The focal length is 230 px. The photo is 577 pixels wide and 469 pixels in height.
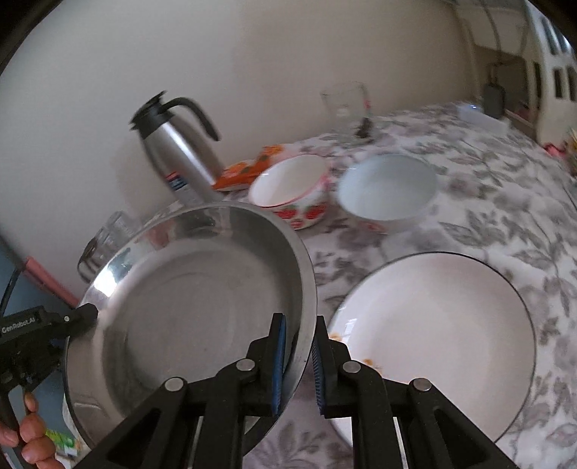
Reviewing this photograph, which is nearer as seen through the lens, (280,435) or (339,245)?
(280,435)

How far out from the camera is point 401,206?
24.7cm

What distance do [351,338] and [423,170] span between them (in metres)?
0.197

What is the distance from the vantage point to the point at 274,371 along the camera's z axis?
0.237 feet

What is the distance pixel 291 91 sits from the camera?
1.556ft

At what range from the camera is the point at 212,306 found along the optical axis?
16.8 centimetres

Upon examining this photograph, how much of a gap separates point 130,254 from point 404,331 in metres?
0.280

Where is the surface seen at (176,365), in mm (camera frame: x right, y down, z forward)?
(-88, 98, 143)

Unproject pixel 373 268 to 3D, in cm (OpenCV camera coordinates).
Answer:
(8.7, 3.4, 22.8)

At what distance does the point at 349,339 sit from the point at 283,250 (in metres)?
0.097

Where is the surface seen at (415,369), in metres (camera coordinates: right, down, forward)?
(0.103, 0.107, 0.143)

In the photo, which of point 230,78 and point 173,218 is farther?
point 230,78

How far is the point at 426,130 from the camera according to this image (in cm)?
36.0

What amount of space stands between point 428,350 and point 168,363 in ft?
0.698

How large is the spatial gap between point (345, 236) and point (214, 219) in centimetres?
15.3

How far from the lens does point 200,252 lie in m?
0.204

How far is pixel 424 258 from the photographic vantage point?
182 millimetres

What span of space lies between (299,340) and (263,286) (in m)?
0.067

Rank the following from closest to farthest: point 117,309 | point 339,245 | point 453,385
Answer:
point 453,385 < point 117,309 < point 339,245

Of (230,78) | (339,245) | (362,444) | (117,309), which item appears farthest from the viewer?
(230,78)

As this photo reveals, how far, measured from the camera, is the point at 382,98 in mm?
470

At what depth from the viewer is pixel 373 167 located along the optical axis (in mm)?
270

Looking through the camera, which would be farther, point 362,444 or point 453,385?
point 453,385
